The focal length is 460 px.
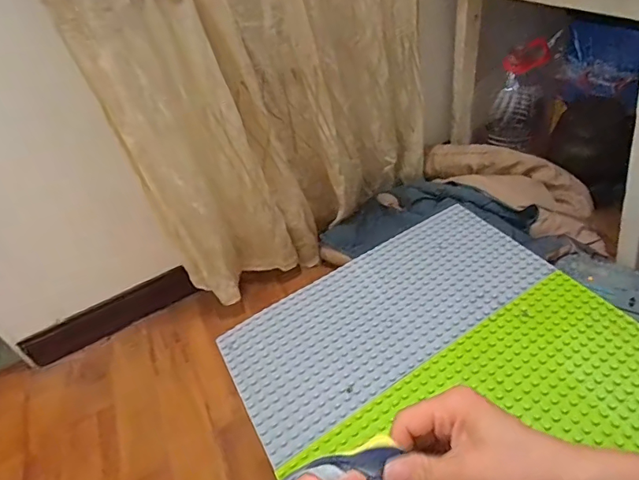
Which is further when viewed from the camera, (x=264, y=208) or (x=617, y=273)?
(x=264, y=208)

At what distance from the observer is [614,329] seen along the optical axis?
0.593m

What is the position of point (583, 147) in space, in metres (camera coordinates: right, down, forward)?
(0.766, -0.267, 1.215)

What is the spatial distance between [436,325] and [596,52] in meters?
0.956

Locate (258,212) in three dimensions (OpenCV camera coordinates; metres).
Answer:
(-0.134, -0.069, 1.157)

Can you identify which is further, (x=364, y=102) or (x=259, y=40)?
(x=364, y=102)

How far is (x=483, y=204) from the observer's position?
112.7cm

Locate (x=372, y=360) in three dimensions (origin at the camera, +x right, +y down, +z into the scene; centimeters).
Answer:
(8.2, 17.2, 67.3)

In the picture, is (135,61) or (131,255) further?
(131,255)

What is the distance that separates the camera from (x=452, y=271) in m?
0.758

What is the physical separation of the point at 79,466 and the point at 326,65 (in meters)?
0.969

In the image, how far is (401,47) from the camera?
111.4 cm

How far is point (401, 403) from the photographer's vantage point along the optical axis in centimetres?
61.0

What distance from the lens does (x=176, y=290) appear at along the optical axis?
1.312 metres

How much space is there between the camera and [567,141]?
1247 mm

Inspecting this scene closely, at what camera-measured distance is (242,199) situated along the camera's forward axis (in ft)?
3.686

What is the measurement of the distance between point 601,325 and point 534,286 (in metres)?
0.114

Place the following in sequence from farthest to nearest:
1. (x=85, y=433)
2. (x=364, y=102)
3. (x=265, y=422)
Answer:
(x=364, y=102), (x=85, y=433), (x=265, y=422)

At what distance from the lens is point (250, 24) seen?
0.964 m

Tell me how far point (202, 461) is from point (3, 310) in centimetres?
56.0

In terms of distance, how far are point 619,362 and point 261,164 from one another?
0.822 metres

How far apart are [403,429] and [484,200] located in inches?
36.44

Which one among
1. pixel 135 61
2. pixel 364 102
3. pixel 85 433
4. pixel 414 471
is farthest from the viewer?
pixel 364 102
